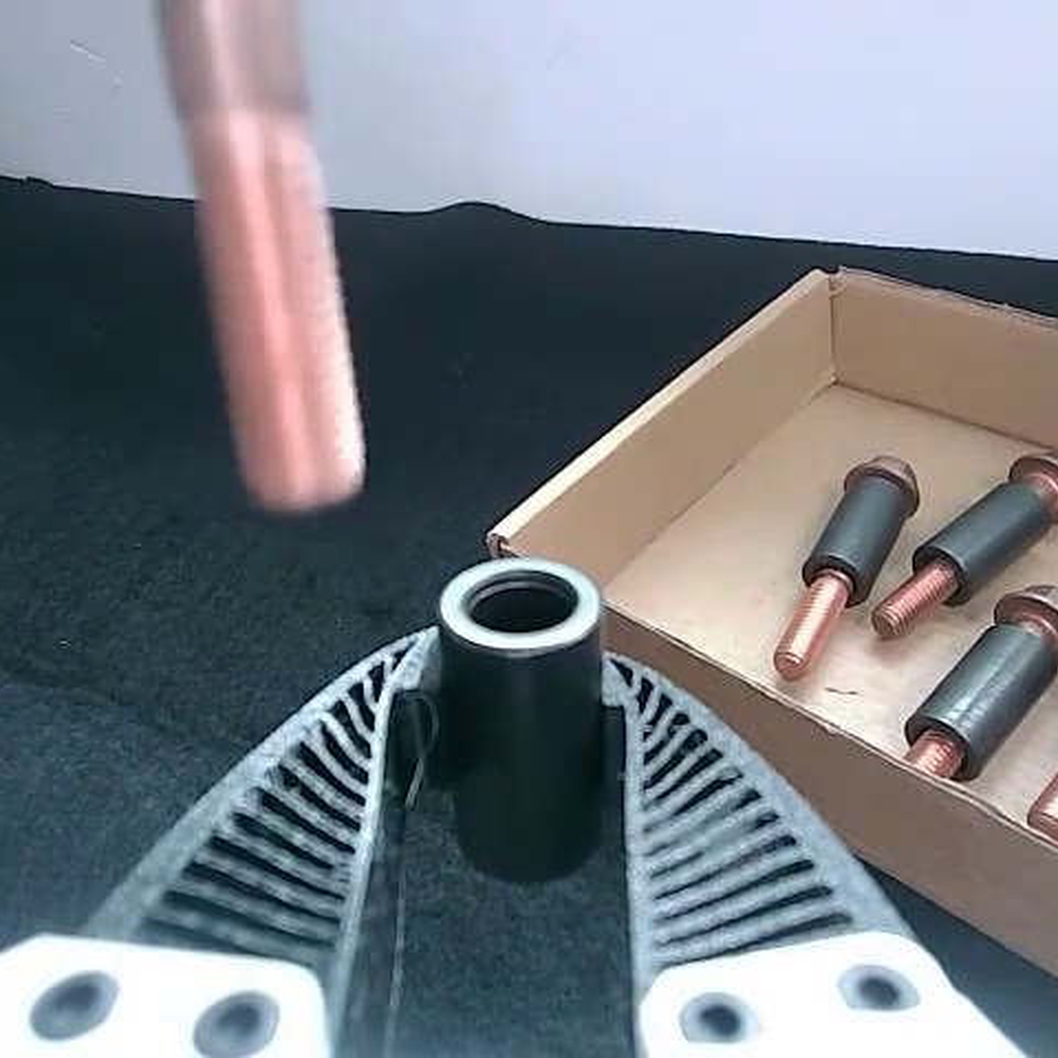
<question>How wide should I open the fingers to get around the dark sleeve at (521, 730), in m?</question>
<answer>0.019 m</answer>
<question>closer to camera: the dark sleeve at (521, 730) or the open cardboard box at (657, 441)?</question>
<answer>the dark sleeve</answer>
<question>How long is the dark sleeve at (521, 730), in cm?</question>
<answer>4.2 cm</answer>
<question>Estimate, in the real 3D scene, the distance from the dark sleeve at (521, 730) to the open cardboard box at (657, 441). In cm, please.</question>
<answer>16.9 cm</answer>
